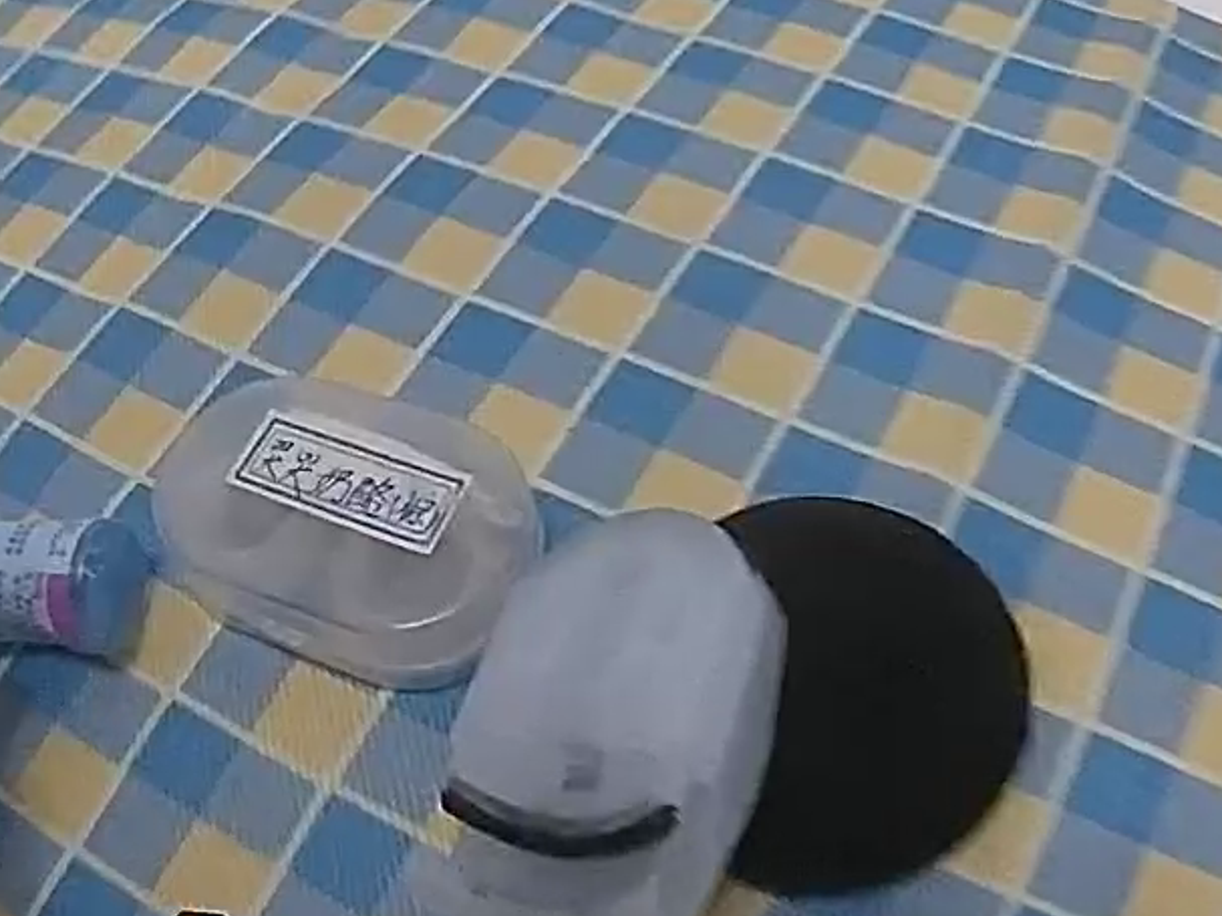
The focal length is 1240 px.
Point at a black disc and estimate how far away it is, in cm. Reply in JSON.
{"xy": [896, 745], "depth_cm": 15.5}
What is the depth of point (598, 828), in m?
0.137
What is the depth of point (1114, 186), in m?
0.218
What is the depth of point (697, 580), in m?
0.147
